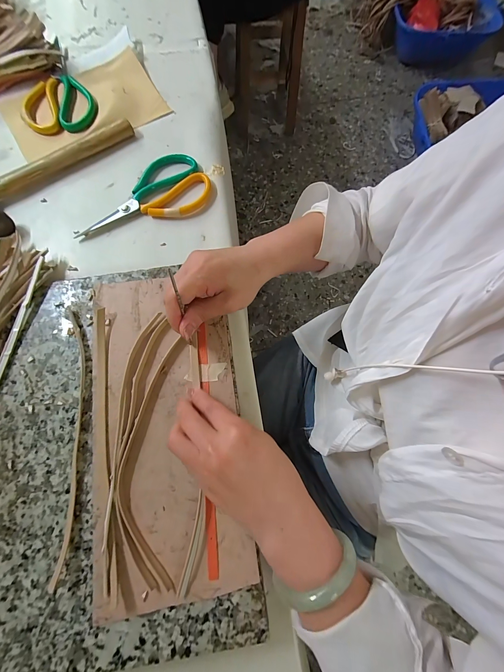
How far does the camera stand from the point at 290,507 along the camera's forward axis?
0.654ft

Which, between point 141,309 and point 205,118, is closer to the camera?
point 141,309

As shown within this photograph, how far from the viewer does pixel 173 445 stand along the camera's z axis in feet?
0.722

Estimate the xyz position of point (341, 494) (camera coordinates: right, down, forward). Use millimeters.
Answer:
(108, 190, 315)

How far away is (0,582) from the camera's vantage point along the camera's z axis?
23.8 cm

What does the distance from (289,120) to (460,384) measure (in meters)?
1.637

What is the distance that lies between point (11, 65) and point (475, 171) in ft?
2.105

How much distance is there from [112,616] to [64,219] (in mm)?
450

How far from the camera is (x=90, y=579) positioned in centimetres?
23.8

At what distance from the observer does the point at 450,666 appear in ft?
0.631

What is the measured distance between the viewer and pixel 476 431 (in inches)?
7.10

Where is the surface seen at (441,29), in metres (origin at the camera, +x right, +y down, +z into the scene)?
(0.910, -1.469, 1.259)

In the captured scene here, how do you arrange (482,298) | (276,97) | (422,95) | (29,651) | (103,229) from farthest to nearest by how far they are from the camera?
(276,97) → (422,95) → (103,229) → (29,651) → (482,298)

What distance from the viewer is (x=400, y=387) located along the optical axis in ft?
0.729

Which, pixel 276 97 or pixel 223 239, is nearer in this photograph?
pixel 223 239

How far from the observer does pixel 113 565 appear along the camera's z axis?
0.240 m

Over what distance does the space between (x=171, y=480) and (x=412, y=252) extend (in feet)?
1.018

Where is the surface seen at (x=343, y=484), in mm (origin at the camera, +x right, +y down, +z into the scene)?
(108, 174, 308)

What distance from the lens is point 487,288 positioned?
6.25 inches

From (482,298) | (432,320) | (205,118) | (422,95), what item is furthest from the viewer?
(422,95)

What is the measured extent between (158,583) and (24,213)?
478mm

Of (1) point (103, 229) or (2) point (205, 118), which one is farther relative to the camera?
(2) point (205, 118)

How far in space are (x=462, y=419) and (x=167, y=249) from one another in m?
0.361
